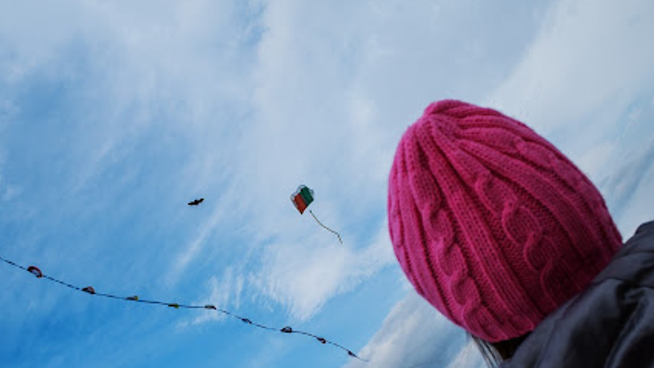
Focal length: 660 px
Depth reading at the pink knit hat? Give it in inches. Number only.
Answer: 24.5
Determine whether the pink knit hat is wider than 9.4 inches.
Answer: no
